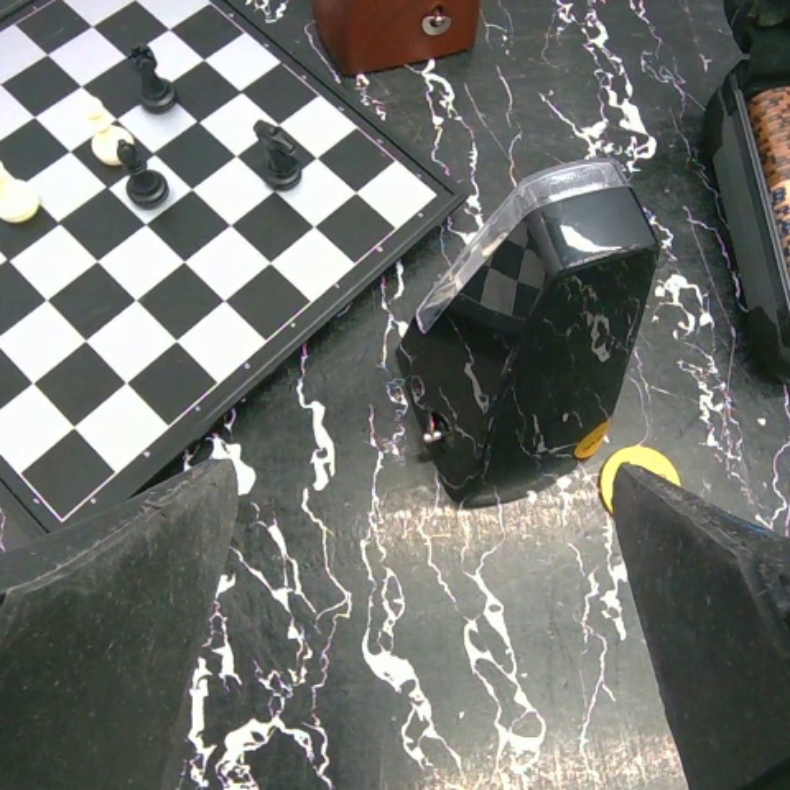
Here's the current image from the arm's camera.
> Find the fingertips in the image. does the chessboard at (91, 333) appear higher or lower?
Higher.
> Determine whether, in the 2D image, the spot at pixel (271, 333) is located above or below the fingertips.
Above.
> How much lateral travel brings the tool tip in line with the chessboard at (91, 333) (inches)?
Left 7.5 in.
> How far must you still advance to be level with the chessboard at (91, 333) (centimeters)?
17.9 cm.
